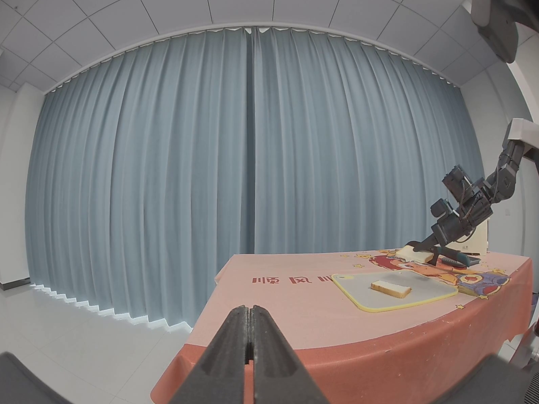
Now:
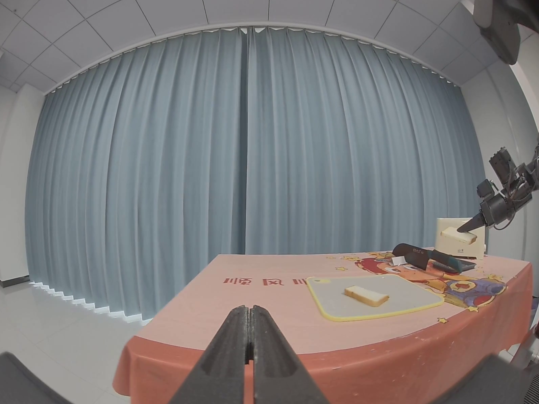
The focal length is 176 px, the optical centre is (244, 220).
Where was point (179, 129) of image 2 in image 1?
[186, 128]
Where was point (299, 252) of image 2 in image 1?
[307, 251]
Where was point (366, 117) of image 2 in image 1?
[370, 118]
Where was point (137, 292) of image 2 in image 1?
[143, 293]
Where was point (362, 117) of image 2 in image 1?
[366, 118]
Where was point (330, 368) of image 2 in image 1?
[382, 351]
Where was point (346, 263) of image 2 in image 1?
[361, 261]
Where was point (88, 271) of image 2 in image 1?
[92, 273]
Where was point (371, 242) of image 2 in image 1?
[377, 240]
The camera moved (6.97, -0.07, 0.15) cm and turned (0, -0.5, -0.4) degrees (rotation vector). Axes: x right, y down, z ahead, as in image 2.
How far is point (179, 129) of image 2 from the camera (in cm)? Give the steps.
Same point in image 1: (186, 128)
Lens distortion: too large to triangulate
Estimated depth: about 125.6 cm
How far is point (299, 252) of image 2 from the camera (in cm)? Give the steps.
Same point in image 1: (307, 251)
Lens distortion: small
Without the rotation = (307, 251) rotated by (0, 0.5, 0.4) degrees = (309, 252)
Shift in x = 309 - 299 = 10 px
Pixels from centre = 309 - 244 = 65 px
Depth = (focal length * move right - pixels from centre * move ahead) / shift = (176 * 6.97 - 65 * 0.15) / 10 = (1226.72 - 9.75) / 10 = 1216.97 / 10 = 121.7 cm
